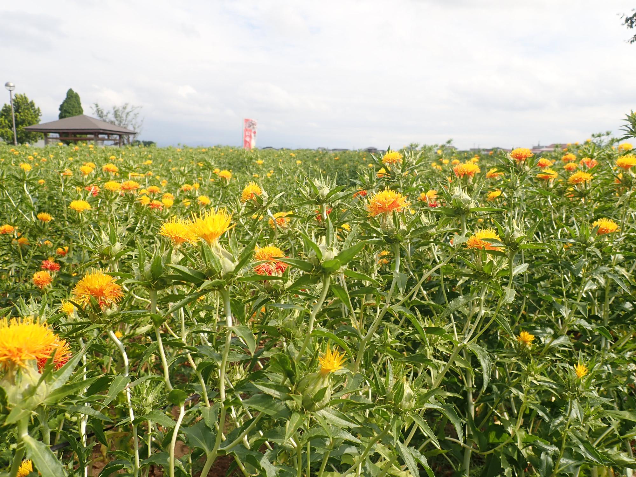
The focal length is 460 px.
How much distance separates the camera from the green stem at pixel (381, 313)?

about 55.9 centimeters

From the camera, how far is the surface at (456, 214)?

about 63.9 centimeters

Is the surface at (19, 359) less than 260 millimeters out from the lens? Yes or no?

no

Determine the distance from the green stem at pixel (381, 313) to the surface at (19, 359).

about 41.5 centimeters

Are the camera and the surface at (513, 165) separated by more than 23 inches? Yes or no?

yes

